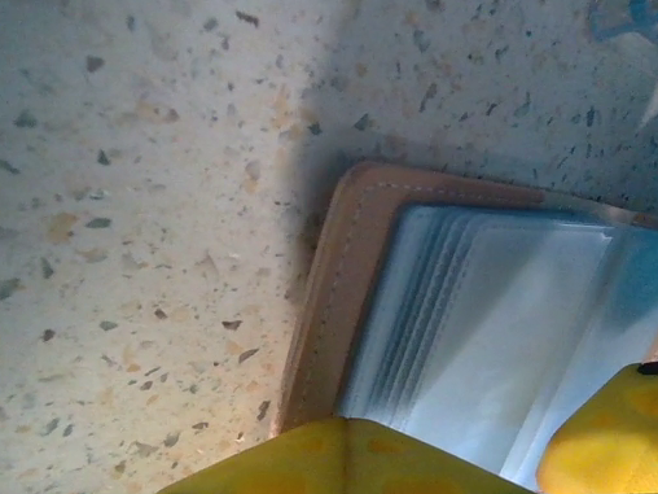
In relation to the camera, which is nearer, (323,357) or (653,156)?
(323,357)

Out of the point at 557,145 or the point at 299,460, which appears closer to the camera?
the point at 299,460

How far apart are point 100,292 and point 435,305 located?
58 mm

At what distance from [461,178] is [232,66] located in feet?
0.151

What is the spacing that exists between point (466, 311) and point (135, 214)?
0.066 meters

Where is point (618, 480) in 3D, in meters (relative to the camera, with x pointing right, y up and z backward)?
(0.067, -0.054, -0.112)

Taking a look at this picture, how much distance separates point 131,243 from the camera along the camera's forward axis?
6.5 centimetres

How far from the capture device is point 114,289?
0.066m

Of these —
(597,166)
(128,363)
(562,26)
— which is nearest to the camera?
(128,363)

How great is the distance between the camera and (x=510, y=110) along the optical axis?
0.098 meters

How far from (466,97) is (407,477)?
0.063 metres

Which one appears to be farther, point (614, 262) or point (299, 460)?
point (614, 262)

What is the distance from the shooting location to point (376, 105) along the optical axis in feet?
0.258

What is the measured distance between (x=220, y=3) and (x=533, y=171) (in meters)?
0.079

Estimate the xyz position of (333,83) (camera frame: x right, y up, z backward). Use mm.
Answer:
(1, 23, -73)

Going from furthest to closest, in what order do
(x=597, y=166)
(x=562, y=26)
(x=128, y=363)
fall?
(x=597, y=166)
(x=562, y=26)
(x=128, y=363)

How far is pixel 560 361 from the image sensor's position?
133mm

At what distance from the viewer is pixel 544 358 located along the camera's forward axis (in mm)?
127

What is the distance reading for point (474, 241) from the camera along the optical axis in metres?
0.094

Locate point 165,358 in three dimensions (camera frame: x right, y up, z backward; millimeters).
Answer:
(-24, -17, -75)

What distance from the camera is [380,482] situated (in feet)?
0.219

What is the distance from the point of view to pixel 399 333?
9.3 cm
